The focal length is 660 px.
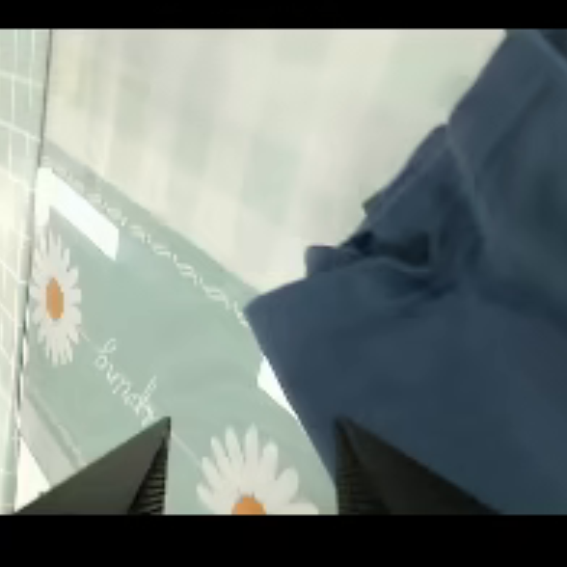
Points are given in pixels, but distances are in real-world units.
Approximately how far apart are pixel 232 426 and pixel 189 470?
0.070 metres

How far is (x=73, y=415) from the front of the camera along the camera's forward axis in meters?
0.607

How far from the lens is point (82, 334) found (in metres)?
0.574

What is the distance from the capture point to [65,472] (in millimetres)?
637

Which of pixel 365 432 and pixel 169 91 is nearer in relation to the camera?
pixel 365 432

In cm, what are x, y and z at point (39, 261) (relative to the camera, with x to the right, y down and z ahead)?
(-24.2, -2.2, 64.7)

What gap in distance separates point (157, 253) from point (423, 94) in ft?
0.786

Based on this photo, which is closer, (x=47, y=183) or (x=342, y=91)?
(x=342, y=91)

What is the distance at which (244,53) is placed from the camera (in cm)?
36.0

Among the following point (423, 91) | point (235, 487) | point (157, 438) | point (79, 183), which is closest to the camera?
point (157, 438)

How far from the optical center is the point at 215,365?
408 mm

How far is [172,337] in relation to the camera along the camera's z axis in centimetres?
44.9

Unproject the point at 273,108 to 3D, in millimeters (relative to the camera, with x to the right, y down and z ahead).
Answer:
(-5, -90, 345)

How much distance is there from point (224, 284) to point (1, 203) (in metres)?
0.445

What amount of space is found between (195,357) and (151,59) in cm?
19.8

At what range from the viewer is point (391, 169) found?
0.287 meters

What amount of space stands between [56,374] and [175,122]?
1.061ft

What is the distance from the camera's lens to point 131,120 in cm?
46.8

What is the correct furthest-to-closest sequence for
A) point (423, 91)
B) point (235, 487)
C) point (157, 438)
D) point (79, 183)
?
point (79, 183) > point (235, 487) > point (423, 91) > point (157, 438)

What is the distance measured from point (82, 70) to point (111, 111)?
6.2cm

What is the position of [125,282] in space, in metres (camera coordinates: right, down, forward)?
(-0.120, -0.001, 0.499)

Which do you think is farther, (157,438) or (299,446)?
(299,446)

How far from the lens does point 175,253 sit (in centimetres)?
43.7
